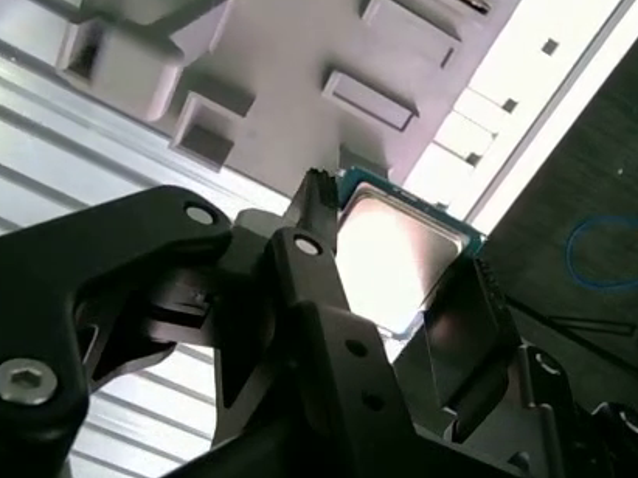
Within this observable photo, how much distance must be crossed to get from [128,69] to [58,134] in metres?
0.197

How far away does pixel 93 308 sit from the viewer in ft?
0.286

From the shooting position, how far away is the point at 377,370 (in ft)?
0.276

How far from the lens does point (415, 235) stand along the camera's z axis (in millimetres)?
144

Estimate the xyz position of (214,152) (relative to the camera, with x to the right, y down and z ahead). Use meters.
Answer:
(-0.061, -0.051, 0.374)

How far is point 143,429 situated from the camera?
1.734ft

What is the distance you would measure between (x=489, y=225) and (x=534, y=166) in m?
0.049

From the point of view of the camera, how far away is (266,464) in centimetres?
7.1

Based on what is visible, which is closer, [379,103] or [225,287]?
[225,287]

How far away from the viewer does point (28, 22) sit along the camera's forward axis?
0.379 metres

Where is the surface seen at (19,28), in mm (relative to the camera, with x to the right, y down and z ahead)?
(-177, -124, 381)

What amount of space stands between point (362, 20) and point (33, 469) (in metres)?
0.333

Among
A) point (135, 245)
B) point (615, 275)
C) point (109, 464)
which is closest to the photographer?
point (135, 245)

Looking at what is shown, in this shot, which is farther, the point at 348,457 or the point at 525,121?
the point at 525,121

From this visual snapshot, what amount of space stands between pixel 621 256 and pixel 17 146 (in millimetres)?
1296

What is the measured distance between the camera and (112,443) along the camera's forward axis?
1.775 feet

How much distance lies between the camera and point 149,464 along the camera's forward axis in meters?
0.551

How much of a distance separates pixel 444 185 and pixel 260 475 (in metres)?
0.356

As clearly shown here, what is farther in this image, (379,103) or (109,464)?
(109,464)

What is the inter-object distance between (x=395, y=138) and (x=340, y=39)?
0.068m

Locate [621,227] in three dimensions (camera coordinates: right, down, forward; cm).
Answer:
(66.8, -2.6, 132.4)

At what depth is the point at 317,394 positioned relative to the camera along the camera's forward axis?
7.8 cm

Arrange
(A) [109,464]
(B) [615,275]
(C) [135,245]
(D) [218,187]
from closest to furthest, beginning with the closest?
(C) [135,245] < (D) [218,187] < (A) [109,464] < (B) [615,275]
